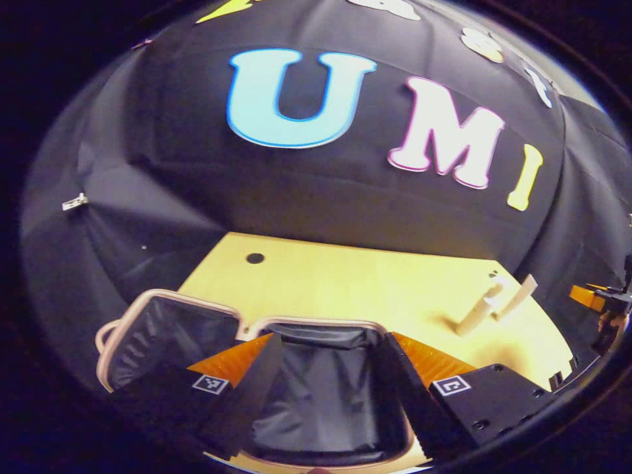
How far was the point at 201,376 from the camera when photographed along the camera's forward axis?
0.07 meters

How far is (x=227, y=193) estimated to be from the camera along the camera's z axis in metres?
0.54

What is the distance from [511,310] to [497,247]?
362 millimetres

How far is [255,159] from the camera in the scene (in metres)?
0.49

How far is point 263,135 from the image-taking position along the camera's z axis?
441 millimetres

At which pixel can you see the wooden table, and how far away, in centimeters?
(361, 283), 56.8 centimeters

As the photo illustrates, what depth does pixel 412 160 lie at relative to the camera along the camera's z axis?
0.47 m

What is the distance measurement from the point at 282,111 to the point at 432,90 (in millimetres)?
383

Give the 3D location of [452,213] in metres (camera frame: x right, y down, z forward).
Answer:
(0.410, -0.084, 0.547)

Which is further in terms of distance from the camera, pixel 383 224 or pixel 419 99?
pixel 383 224

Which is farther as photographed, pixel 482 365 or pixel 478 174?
pixel 478 174

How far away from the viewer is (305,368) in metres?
0.28

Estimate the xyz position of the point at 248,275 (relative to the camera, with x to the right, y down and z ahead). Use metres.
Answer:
(-0.184, 0.116, 0.547)

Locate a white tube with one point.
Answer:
[520, 295]

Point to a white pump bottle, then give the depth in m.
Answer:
(482, 309), 0.341 m

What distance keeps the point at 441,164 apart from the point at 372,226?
11.04 inches

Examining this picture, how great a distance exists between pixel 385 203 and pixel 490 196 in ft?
1.21

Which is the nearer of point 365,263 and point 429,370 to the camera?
point 429,370

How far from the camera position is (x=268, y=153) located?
1.577 feet

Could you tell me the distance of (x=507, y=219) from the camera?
539 millimetres
